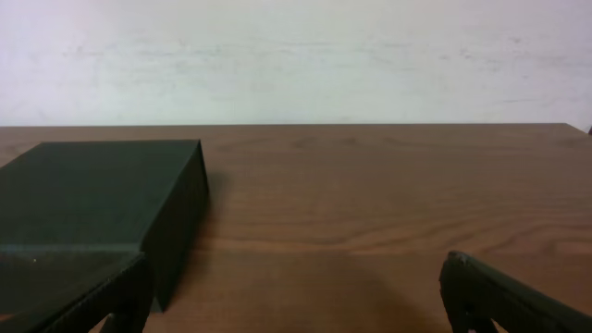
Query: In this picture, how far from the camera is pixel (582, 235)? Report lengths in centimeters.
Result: approximately 33.9 centimeters
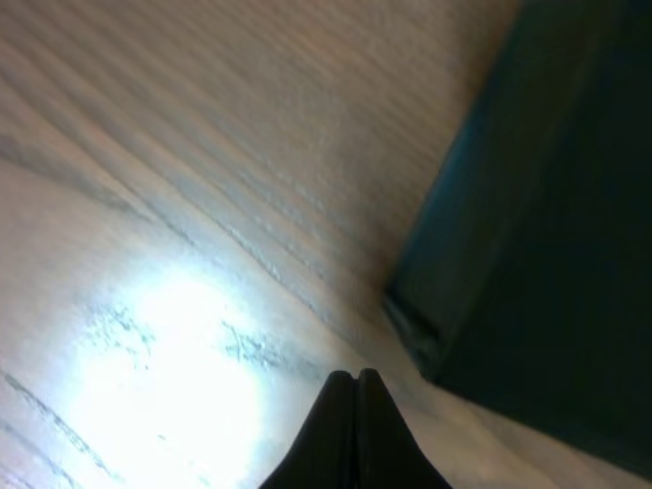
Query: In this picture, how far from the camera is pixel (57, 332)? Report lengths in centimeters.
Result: approximately 15.1 centimeters
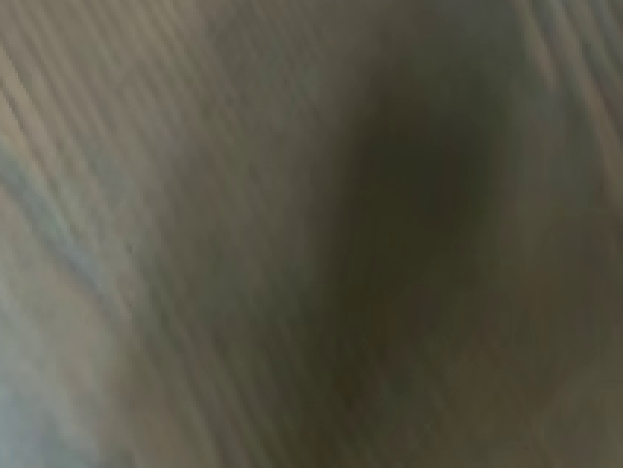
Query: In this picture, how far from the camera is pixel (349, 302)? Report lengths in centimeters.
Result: approximately 33.6 centimeters
